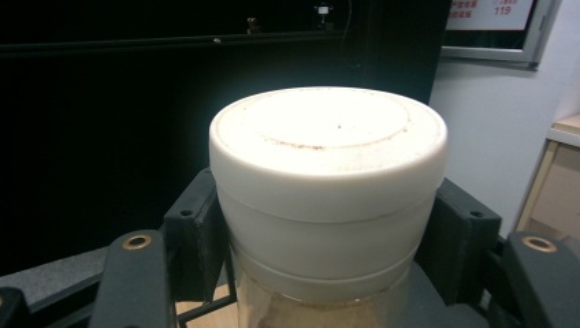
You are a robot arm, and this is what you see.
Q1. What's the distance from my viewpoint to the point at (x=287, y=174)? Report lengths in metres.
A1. 0.058 m

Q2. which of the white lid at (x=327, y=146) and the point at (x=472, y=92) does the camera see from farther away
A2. the point at (x=472, y=92)

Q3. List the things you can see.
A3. Lidded container, gripper jaws, black panel, wall, sign

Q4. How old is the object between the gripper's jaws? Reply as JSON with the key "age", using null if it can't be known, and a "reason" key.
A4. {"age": null, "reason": "The photo can't show how old it is."}

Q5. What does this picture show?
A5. A container with a dusty white lid sits between the dark jaws of a gripper, with a black panel and a pale wall behind it.

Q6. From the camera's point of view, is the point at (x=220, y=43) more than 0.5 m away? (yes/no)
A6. yes

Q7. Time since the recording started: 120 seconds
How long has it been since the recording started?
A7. 120 seconds

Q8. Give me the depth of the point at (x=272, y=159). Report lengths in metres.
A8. 0.062 m

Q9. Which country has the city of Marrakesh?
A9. Marrakesh is in Morocco.

